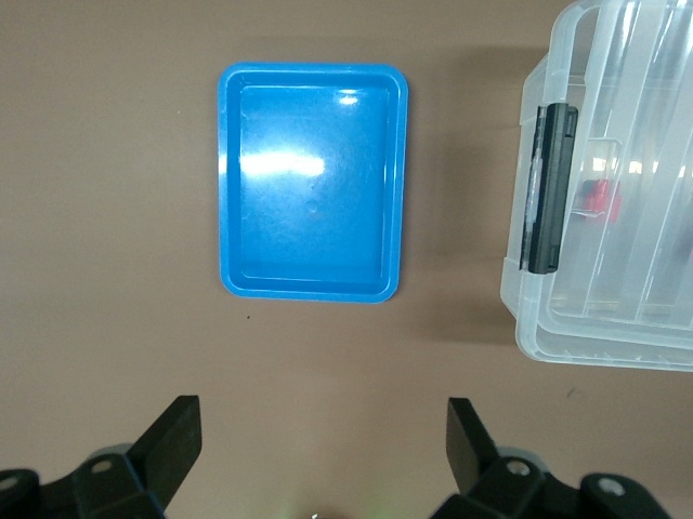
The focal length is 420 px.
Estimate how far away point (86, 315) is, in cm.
67.5
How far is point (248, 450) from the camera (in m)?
0.701
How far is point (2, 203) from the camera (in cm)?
65.1
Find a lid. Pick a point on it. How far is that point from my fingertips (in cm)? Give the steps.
Where the fingertips would meet: at (323, 422), depth: about 16.4 cm
Lid: at (311, 134), depth: about 61.0 cm
Forward = object depth - fingertip depth = 61.0 - 16.4 = 44.6 cm
Right of the fingertips: about -4.6 cm
Down from the fingertips: about -25.1 cm
Distance = sqrt(forward^2 + right^2 + down^2) = sqrt(44.6^2 + (-4.6)^2 + (-25.1)^2) = 51.4 cm
